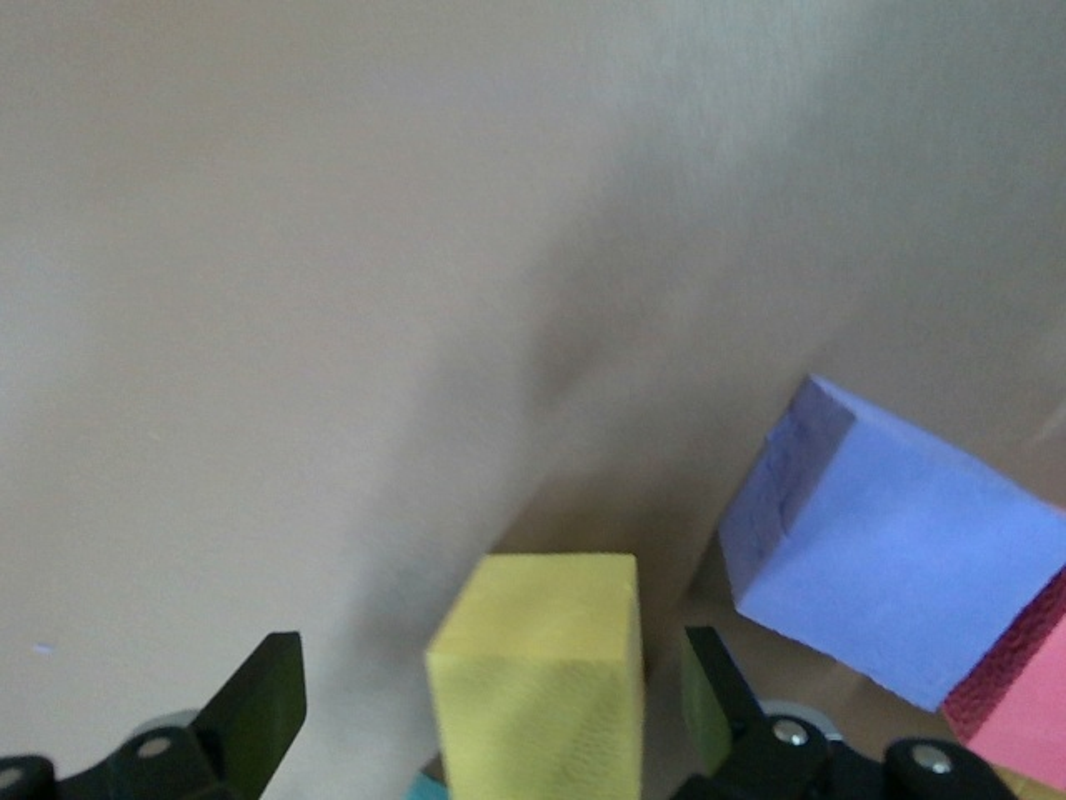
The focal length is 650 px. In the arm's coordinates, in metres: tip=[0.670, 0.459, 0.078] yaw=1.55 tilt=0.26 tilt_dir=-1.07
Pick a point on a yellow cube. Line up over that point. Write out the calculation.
Yellow cube: pixel (542, 684)
Where the gripper would land: (556, 509)
Offset right in the picture ≈ 0.009 m (as if seen from straight overhead; perspective puts the point's pixel left of the landing spot)
Offset up in the picture ≈ -0.026 m
Picture right, in the arm's axes = (cos(yaw), sin(yaw)) = (cos(1.55), sin(1.55)) = (0.021, 1.000)
Picture up, in the arm's axes = (-sin(yaw), cos(yaw)) = (-1.000, 0.021)
Move = offset right × picture right + offset up × picture up = 0.009 × (0.021, 1.000) + (-0.026) × (-1.000, 0.021) = (0.026, 0.008) m
Goal = tip + move = (0.670, 0.459) + (0.026, 0.008) = (0.696, 0.467) m
Distance to move = √(0.026² + 0.008²) = 0.027 m
Already lined up (within 0.02 m)? 0.027 ≥ 0.02, so no
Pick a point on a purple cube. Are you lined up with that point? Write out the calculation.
Purple cube: pixel (900, 550)
Where the gripper would land: (556, 509)
Offset right in the picture ≈ 0.100 m
Offset up in the picture ≈ 0.022 m (as if seen from straight overhead; perspective puts the point's pixel below the landing spot)
Picture right, in the arm's axes = (cos(yaw), sin(yaw)) = (cos(1.55), sin(1.55)) = (0.021, 1.000)
Picture up, in the arm's axes = (-sin(yaw), cos(yaw)) = (-1.000, 0.021)
Move = offset right × picture right + offset up × picture up = 0.100 × (0.021, 1.000) + 0.022 × (-1.000, 0.021) = (-0.020, 0.100) m
Goal = tip + move = (0.670, 0.459) + (-0.020, 0.100) = (0.650, 0.559) m
Distance to move = √((-0.020)² + 0.100²) = 0.102 m
Lined up (within 0.02 m)? 0.102 ≥ 0.02, so no
